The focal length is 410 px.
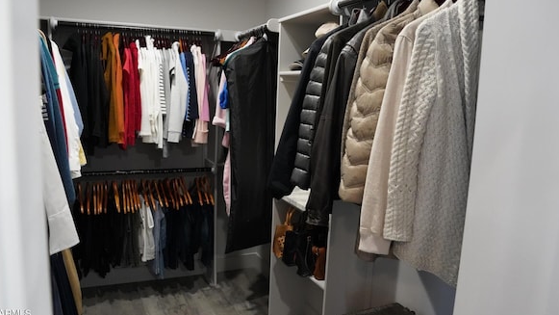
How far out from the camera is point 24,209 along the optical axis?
0.34m

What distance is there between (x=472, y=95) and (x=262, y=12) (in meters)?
2.71

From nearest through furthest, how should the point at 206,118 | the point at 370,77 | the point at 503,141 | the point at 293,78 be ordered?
the point at 503,141 → the point at 370,77 → the point at 293,78 → the point at 206,118

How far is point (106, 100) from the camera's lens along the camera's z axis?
2.69 meters

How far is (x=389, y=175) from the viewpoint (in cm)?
130

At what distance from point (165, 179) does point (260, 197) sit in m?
1.05

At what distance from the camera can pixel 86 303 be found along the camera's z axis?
2882mm

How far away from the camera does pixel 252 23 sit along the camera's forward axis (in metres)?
3.56

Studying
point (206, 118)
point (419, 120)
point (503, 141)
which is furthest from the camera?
point (206, 118)

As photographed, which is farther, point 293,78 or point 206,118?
point 206,118

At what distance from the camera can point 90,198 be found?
2.92 meters

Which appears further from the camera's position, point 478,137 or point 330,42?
point 330,42

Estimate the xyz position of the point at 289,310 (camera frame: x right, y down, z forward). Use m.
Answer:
(0.06, 0.99, 2.65)

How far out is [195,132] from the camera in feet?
9.50

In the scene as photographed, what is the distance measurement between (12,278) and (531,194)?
68 centimetres

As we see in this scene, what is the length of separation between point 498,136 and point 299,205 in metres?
1.51

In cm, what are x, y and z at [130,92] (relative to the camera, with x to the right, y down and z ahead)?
(-100, -43, 273)

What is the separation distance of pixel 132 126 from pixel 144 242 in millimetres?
836

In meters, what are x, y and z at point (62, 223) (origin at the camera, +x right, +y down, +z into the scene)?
(-0.59, 0.18, 1.11)

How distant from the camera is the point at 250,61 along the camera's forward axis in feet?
7.97

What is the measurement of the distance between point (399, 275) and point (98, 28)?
2.48 m

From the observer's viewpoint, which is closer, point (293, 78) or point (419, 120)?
point (419, 120)

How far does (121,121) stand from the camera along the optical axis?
273 centimetres
